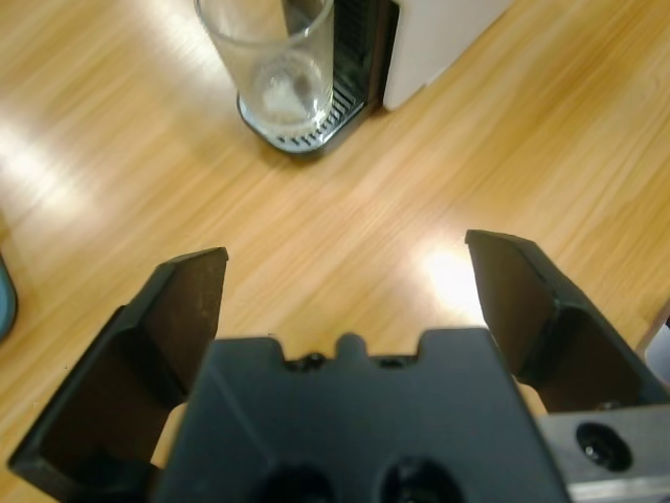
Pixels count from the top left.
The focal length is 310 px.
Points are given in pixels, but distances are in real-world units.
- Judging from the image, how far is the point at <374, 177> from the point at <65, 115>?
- 26.9cm.
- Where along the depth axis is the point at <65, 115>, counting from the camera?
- 25.9cm.
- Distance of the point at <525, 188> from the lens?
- 25.7cm.
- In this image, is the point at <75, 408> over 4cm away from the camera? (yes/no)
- Yes.
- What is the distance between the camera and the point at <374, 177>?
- 25.6cm.
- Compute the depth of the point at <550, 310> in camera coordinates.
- 7.7cm.
